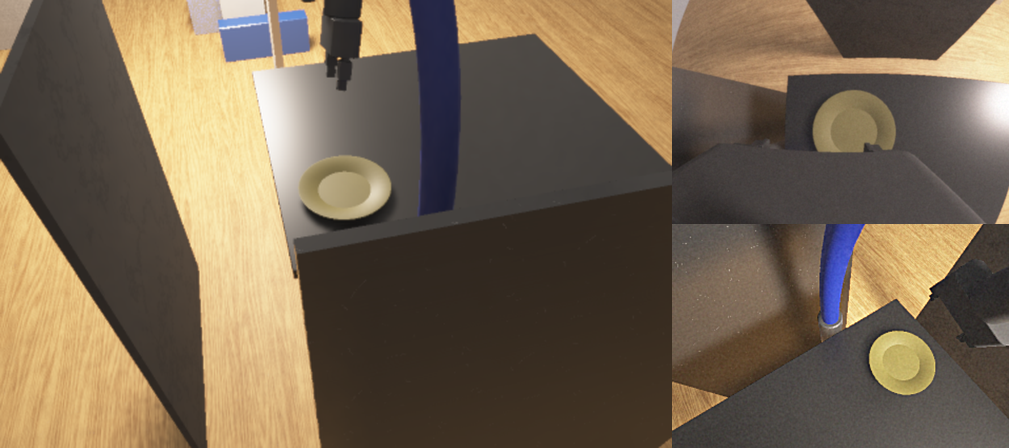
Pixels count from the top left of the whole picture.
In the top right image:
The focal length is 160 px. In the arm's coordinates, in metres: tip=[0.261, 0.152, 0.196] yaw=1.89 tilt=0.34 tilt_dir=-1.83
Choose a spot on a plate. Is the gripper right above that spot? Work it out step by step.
Plate: pixel (853, 123)
Spot straight below the gripper: (854, 126)
Error right in the image: about -0.004 m
Error up in the image: about 0.010 m
Image right, in the arm's axes = (cos(yaw), sin(yaw)) = (cos(1.89), sin(1.89)) = (-0.314, 0.949)
Image up, in the arm's axes = (-sin(yaw), cos(yaw)) = (-0.949, -0.314)
Move = error right * image right + error up * image up = -0.004 * (-0.314, 0.949) + 0.010 * (-0.949, -0.314) = (-0.008, -0.007) m
New position = tip + move = (0.261, 0.152) + (-0.008, -0.007) = (0.253, 0.145) m
Distance to move = sqrt((-0.008)^2 + (-0.007)^2) = 0.011 m
Lined up (within 0.02 m)? 0.011 < 0.02, so yes
